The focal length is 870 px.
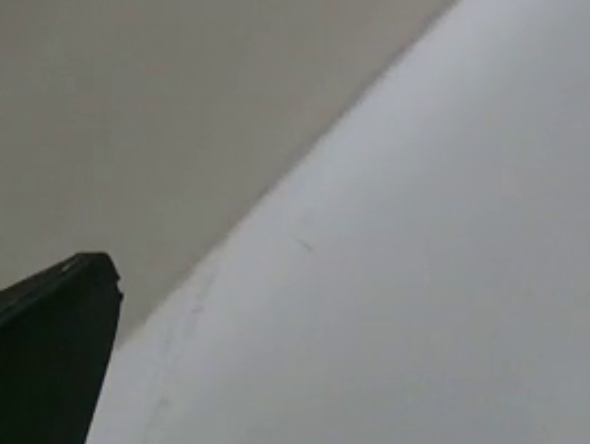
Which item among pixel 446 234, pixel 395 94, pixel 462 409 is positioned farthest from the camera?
pixel 395 94

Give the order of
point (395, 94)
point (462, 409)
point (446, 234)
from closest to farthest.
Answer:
point (462, 409), point (446, 234), point (395, 94)

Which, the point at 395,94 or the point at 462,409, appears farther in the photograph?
the point at 395,94

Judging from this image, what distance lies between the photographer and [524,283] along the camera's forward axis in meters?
0.488

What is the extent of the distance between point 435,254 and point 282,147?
137 mm

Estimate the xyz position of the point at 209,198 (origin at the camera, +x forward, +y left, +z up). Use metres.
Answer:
(0.596, 0.056, 0.016)

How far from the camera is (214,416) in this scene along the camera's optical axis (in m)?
0.577

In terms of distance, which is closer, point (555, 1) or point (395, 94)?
point (555, 1)

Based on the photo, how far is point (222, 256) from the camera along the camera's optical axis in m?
0.630

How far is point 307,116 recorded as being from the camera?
1.939 ft

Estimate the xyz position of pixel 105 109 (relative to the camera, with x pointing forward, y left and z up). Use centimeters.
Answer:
(51.8, 10.9, 6.6)

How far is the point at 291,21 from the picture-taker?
0.537 meters

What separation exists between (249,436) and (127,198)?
0.549 ft

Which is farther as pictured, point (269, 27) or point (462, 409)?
point (269, 27)

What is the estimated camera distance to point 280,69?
0.557 meters

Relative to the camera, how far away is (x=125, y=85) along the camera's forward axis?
513mm

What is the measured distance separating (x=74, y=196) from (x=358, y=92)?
199 millimetres

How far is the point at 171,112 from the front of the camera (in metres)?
0.539

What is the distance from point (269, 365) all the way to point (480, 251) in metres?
0.156

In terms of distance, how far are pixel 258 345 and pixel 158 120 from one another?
0.159 meters

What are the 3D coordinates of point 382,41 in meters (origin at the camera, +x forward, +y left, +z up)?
(0.580, -0.060, 0.122)

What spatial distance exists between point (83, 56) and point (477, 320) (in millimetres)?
266

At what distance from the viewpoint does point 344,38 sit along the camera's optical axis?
0.565 meters
